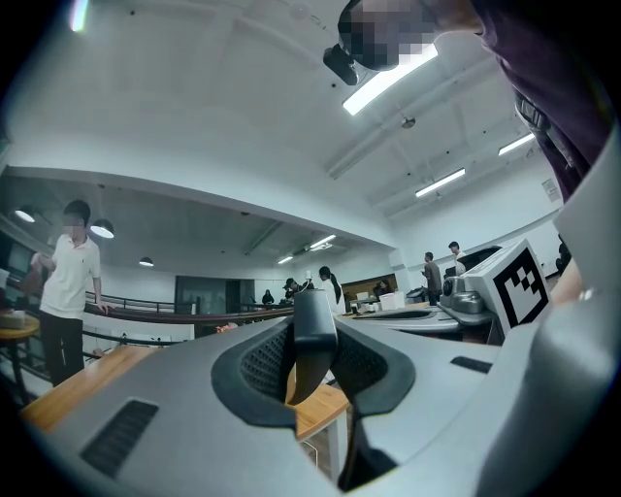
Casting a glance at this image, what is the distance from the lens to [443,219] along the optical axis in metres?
3.662

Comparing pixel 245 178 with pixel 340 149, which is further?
pixel 340 149

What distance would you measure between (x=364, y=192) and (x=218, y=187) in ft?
12.547

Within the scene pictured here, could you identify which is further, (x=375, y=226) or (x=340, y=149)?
(x=375, y=226)

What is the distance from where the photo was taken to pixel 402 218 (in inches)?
183.85

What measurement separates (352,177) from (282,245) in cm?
441.0

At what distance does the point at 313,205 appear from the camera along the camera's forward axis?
2545 millimetres

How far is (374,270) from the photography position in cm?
543.8

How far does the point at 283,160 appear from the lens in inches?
95.20

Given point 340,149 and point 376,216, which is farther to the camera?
point 376,216

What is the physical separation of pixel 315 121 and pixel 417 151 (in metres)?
2.508

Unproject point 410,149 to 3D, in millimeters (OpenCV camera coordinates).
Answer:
(2319, -2273, 2643)

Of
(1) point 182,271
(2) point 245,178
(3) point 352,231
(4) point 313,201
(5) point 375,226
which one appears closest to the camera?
(2) point 245,178

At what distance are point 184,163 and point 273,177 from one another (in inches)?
49.58

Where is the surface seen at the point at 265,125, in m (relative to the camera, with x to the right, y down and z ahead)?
(-0.827, -2.211, 2.139)

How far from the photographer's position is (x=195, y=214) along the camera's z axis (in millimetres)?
3770

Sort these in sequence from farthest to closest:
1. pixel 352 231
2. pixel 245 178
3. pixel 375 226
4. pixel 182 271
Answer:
pixel 182 271
pixel 375 226
pixel 352 231
pixel 245 178

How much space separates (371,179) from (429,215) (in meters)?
2.439

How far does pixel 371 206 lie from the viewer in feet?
13.827

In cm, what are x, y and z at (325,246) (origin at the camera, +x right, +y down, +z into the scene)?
(59.9, -6.1, 604.2)

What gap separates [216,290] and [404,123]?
8789 millimetres

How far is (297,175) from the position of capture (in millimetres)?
2522

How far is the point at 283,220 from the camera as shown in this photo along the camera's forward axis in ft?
7.435
